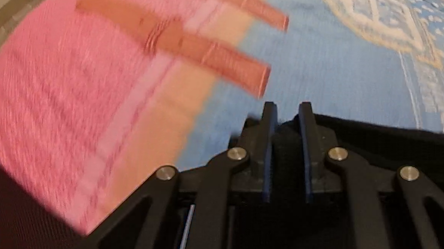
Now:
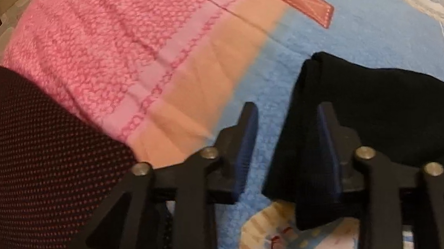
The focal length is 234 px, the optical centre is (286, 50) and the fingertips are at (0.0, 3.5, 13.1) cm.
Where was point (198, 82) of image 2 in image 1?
[134, 175]
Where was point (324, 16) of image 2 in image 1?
[259, 81]
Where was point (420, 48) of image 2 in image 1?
[374, 94]
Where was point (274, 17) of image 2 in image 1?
[203, 94]
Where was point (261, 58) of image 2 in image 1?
[190, 146]
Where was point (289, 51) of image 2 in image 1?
[218, 132]
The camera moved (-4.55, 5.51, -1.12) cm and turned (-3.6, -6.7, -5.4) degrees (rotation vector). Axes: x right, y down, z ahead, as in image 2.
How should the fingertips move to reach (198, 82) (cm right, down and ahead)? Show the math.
Match in image 1: (134, 175)
Lens distortion: too large to triangulate
Estimated depth ~ 16.5 cm
Right of the camera ~ -6.6 cm
Down from the camera ~ 2.5 cm
From the fingertips = (right, down, depth) - fingertips = (-6.6, 2.5, 16.5) - (0.0, 3.5, 13.1) = (-6.6, -1.0, 3.4) cm
Between the fingers? no
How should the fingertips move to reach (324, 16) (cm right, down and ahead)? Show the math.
Match in image 1: (259, 81)
Lens distortion: small
Without the rotation = (259, 81) rotated by (3.6, 6.7, 5.4) degrees = (284, 65)
Shift in y = 65 - 16 = 49 px
Pixels from centre = 65 - 50 = 15 px
Depth = (focal length * move down - pixels from centre * move ahead) / shift = (234 * 5.51 - 15 * (-1.12)) / 49 = (1289.34 - (-16.8)) / 49 = 1306.14 / 49 = 26.7 cm
Right of the camera = (x - centre x) * depth / focal length = (324 - 286) * 26.7 / 234 = 4.3 cm
Down from the camera = (y - centre y) * depth / focal length = (16 - 50) * 26.7 / 234 = -3.9 cm
From the fingertips = (right, down, depth) - fingertips = (4.3, -3.9, 26.7) - (0.0, 3.5, 13.1) = (4.3, -7.4, 13.6) cm
Between the fingers? no
